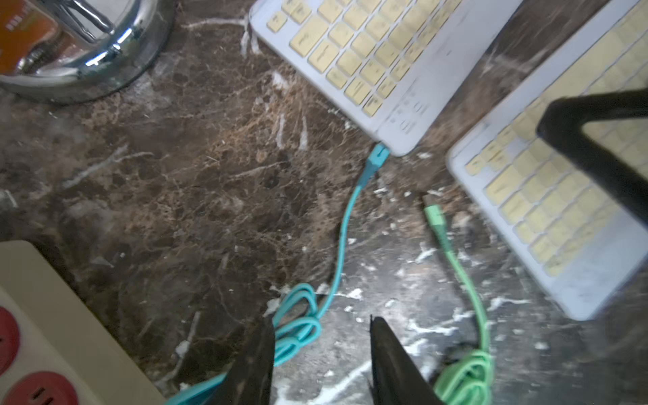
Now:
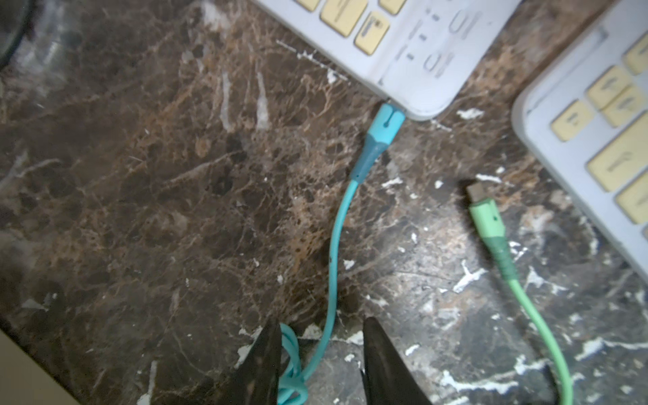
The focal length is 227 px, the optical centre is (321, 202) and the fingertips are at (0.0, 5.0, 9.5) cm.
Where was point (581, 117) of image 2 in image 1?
[479, 164]
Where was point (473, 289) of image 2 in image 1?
[427, 261]
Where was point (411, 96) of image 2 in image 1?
[392, 142]
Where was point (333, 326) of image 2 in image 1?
[338, 284]
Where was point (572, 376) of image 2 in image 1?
[486, 323]
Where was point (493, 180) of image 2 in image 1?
[437, 194]
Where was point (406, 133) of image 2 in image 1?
[389, 162]
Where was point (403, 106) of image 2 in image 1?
[387, 147]
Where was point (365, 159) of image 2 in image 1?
[365, 174]
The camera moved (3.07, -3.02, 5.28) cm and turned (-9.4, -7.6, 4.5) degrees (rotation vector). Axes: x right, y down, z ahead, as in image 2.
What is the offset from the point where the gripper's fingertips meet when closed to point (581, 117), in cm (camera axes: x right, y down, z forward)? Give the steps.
Match in image 1: (479, 164)
Lens distortion: small
With the camera's turn undone = (479, 164) rotated by (9.4, 7.6, -4.5) degrees = (533, 101)
Shift in x = 533 − 581 = -48 px
Pixels from centre = 533 − 321 = 212 px
Depth = (focal length × move right − pixels from centre × move ahead) ÷ shift = (227 × 3.07 − 212 × 5.28) ÷ (-48) = (696.89 − 1119.36) ÷ (-48) = -422.47 ÷ (-48) = 8.8 cm
Right of the camera ≈ 10.1 cm
Down from the camera ≈ -3.1 cm
From the fingertips = (right, down, depth) − fingertips = (10.1, -3.1, 8.8) − (0.0, 5.0, 9.5) = (10.1, -8.1, -0.7) cm
Between the fingers? no
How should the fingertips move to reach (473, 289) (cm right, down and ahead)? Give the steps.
Match in image 1: (427, 261)
Lens distortion: small
With the camera's turn undone = (427, 261) rotated by (9.4, 7.6, -4.5) degrees = (466, 215)
Shift in y = 215 − 289 = -74 px
Pixels from centre = 215 − 202 = 13 px
Depth = (focal length × move down − pixels from centre × move ahead) ÷ shift = (227 × (-3.02) − 13 × 5.28) ÷ (-74) = (-685.54 − 68.64) ÷ (-74) = -754.18 ÷ (-74) = 10.2 cm
Right of the camera ≈ 6.9 cm
Down from the camera ≈ 3.7 cm
From the fingertips = (right, down, depth) − fingertips = (6.9, 3.7, 10.2) − (0.0, 5.0, 9.5) = (6.9, -1.3, 0.7) cm
Between the fingers? no
